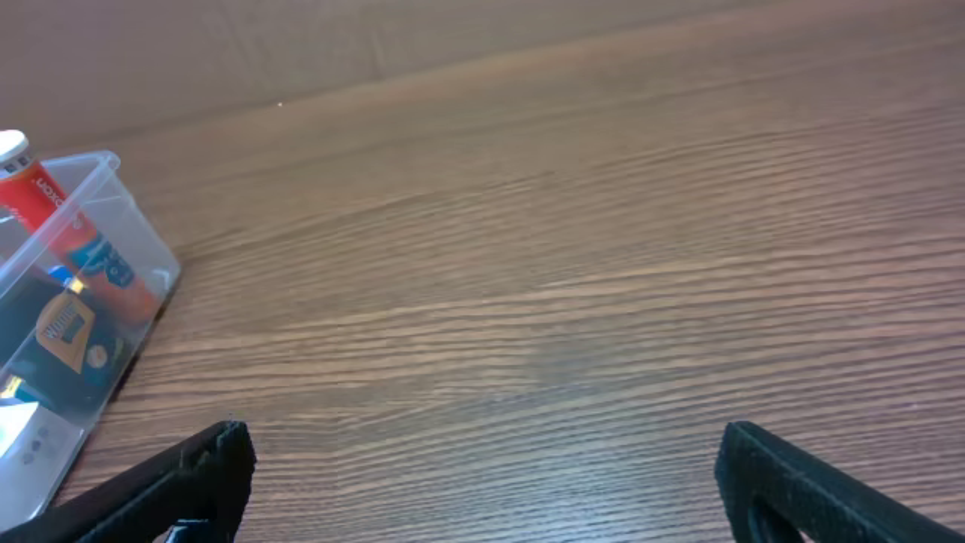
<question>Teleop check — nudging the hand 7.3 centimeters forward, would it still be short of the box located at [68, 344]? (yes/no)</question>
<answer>Yes</answer>
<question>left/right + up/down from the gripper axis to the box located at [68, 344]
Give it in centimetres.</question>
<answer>24.0 centimeters left; 8.6 centimeters down</answer>
